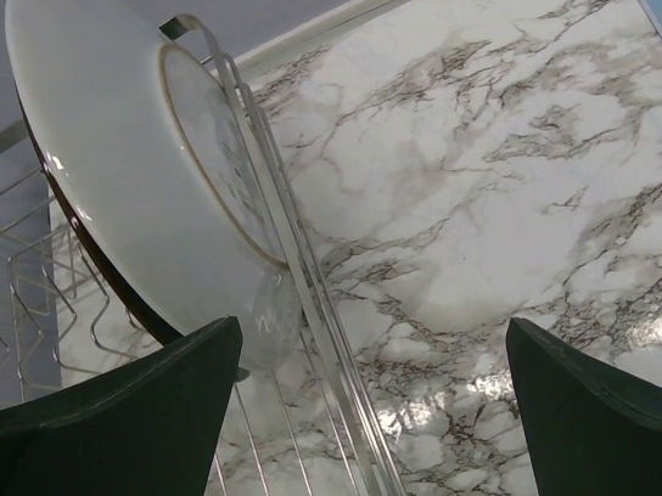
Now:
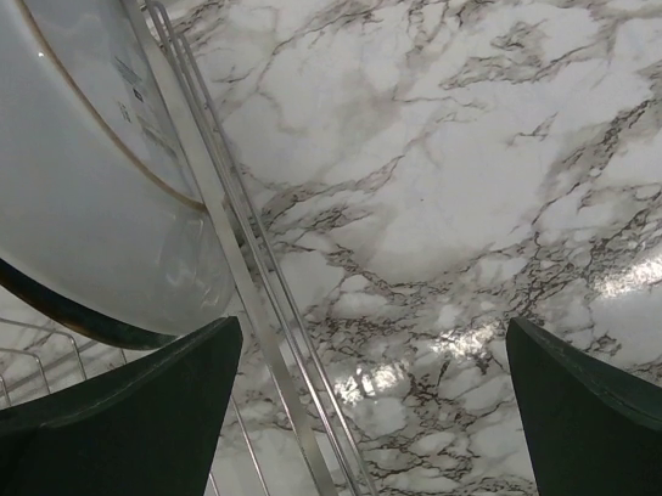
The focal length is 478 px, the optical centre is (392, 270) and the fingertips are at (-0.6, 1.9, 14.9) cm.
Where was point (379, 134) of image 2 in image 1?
[427, 198]
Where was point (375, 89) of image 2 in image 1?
[425, 159]
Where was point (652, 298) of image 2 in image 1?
out of view
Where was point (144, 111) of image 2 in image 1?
[241, 185]
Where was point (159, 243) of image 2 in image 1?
[253, 296]
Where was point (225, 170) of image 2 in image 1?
[296, 227]
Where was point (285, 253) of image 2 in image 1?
[340, 300]
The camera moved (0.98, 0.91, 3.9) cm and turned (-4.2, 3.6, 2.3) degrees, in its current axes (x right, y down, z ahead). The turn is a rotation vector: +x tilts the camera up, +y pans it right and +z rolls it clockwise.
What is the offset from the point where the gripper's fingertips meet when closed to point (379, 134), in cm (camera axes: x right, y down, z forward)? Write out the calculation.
In image 1: (427, 198)
Lens distortion: small
Without the rotation = (427, 198) rotated by (4.2, -3.6, -2.3) degrees = (394, 161)
Parallax in y = 161 − 134 = 27 px
Pixels from centre = 161 − 270 = -109 px
Depth = (focal length × move down − pixels from centre × move ahead) / parallax = (478 × 0.91 − (-109) × 3.9) / 27 = (434.98 − (-425.1)) / 27 = 860.08 / 27 = 31.9 cm
Right of the camera = (x − centre x) × depth / focal length = (379 − 392) × 31.9 / 478 = -0.9 cm
Down from the camera = (y − centre y) × depth / focal length = (134 − 270) × 31.9 / 478 = -9.1 cm
From the fingertips = (right, down, depth) − fingertips = (-0.9, -9.1, 31.9) − (-0.6, 1.9, 14.9) = (-0.3, -11.0, 17.0) cm
Between the fingers? no
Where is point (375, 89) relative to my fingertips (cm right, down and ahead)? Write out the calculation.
In image 1: (425, 159)
Lens distortion: small
Without the rotation = (425, 159) rotated by (4.2, -3.6, -2.3) degrees = (390, 121)
Parallax in y = 121 − 89 = 32 px
Pixels from centre = 121 − 270 = -149 px
Depth = (focal length × move down − pixels from centre × move ahead) / parallax = (478 × 0.91 − (-149) × 3.9) / 32 = (434.98 − (-581.1)) / 32 = 1016.08 / 32 = 31.8 cm
Right of the camera = (x − centre x) × depth / focal length = (375 − 392) × 31.8 / 478 = -1.1 cm
Down from the camera = (y − centre y) × depth / focal length = (89 − 270) × 31.8 / 478 = -12.0 cm
From the fingertips = (right, down, depth) − fingertips = (-1.1, -12.0, 31.8) − (-0.6, 1.9, 14.9) = (-0.5, -13.9, 16.9) cm
Between the fingers? no
